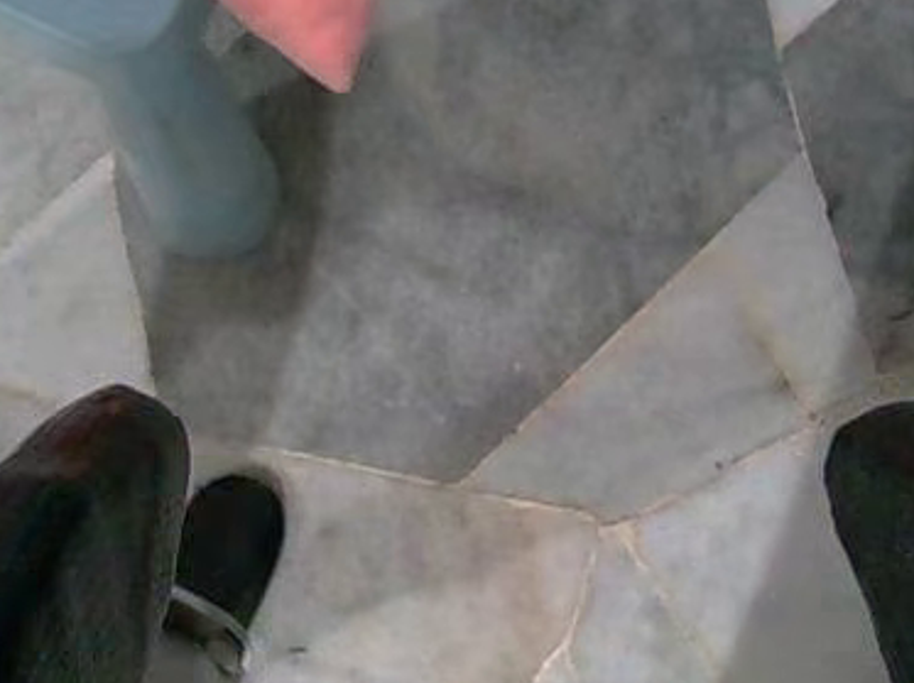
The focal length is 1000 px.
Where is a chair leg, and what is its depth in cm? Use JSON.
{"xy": [197, 162], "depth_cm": 48.5}
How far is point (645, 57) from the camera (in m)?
0.68
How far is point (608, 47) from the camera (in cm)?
67.6
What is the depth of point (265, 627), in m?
0.63
